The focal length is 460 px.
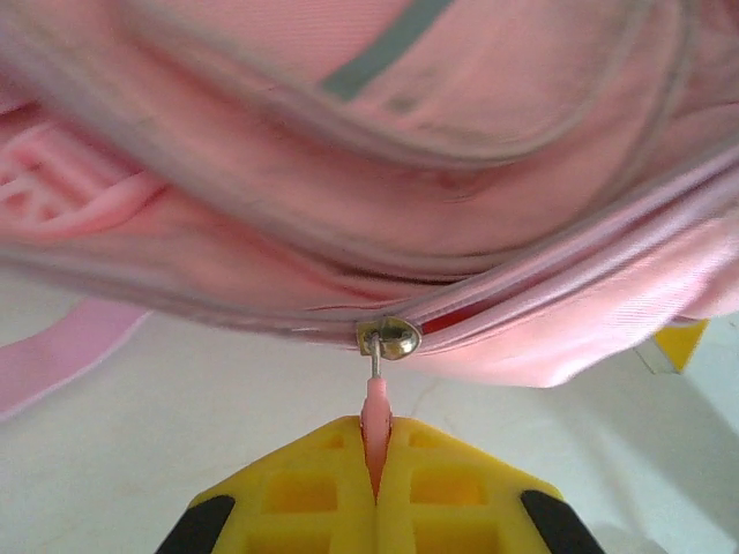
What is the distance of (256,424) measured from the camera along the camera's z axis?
18.9 centimetres

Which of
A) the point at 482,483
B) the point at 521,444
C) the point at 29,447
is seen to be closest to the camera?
the point at 482,483

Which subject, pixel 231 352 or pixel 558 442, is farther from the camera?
pixel 558 442

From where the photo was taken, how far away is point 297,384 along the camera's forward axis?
0.656 ft

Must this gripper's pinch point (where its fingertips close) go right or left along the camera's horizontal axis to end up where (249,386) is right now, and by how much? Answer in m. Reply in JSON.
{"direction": "left", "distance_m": 0.052}

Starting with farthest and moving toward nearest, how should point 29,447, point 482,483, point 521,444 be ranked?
point 521,444 > point 29,447 > point 482,483

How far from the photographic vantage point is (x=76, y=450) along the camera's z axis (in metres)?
0.161

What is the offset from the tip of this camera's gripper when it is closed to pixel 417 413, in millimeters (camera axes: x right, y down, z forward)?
(22, 32, 128)

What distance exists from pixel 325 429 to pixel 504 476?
34 mm

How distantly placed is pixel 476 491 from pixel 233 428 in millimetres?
141

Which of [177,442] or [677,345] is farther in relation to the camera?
[677,345]

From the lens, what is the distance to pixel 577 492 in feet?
0.834

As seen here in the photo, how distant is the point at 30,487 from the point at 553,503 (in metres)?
0.174

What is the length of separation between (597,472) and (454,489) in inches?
9.47

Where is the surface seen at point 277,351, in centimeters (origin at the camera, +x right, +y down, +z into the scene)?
(-4.1, 3.3, 19.9)

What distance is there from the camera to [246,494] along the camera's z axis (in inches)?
2.52

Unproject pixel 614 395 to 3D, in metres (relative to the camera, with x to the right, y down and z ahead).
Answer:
(0.154, 0.075, 0.283)

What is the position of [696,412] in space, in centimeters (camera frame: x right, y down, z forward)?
(22.8, 9.5, 31.4)

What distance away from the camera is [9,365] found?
0.156 metres

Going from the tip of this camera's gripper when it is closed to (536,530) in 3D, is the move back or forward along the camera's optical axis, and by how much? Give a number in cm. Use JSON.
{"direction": "back", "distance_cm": 3.9}

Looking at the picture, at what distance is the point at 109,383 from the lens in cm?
17.0

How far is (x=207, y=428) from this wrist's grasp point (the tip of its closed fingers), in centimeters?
11.3

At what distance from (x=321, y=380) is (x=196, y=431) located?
0.055 m

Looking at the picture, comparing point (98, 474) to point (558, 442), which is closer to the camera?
point (98, 474)

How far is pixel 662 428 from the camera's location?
295mm

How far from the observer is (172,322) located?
7.18 inches
